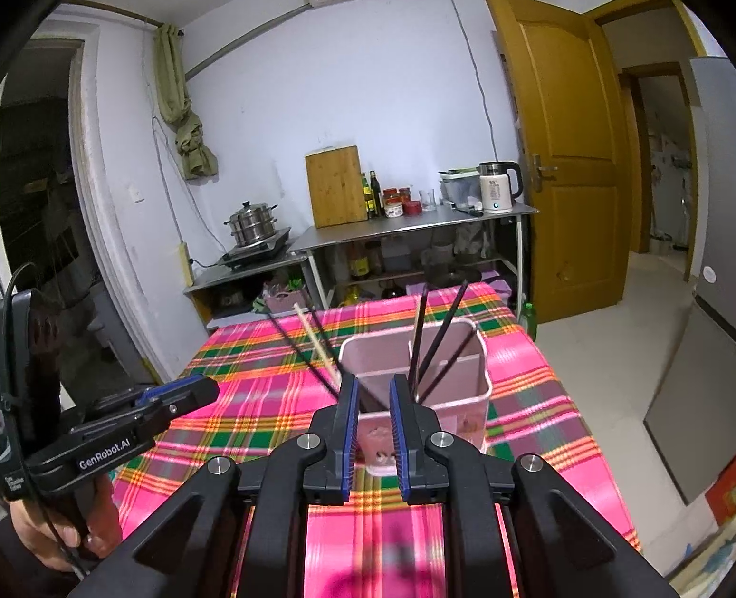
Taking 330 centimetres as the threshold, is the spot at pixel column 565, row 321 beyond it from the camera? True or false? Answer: false
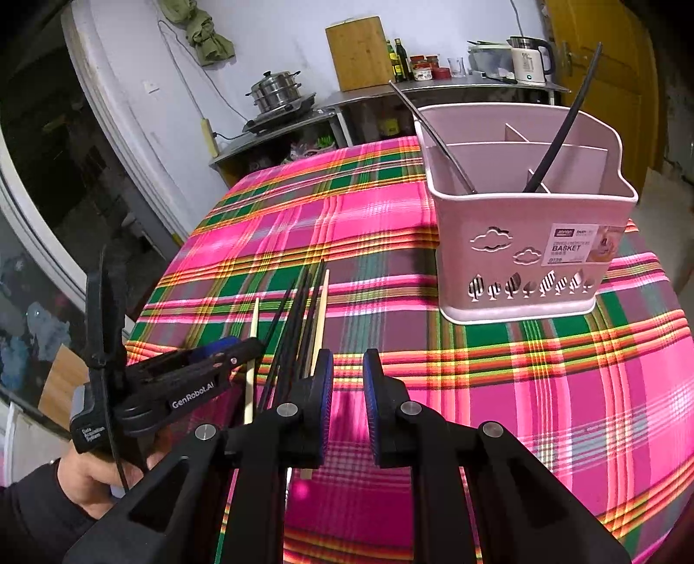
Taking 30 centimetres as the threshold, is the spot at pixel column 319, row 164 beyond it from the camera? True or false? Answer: true
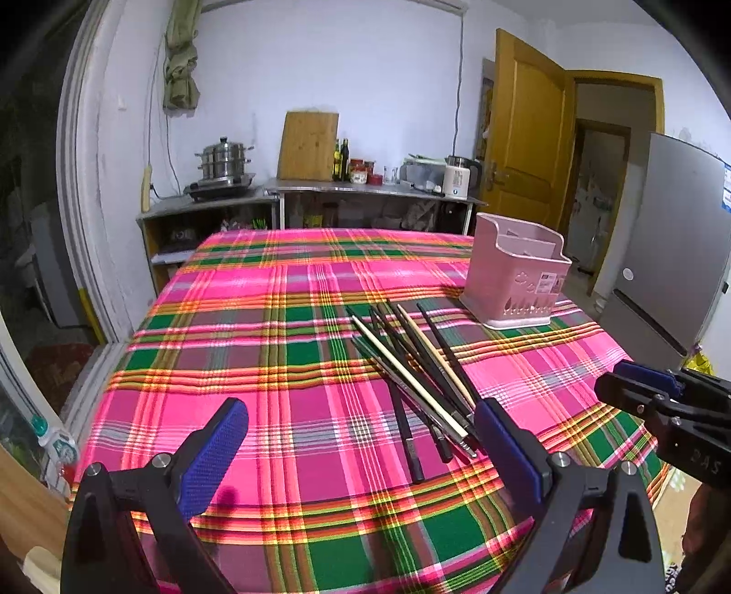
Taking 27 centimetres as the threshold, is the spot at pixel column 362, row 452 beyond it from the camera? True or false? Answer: false
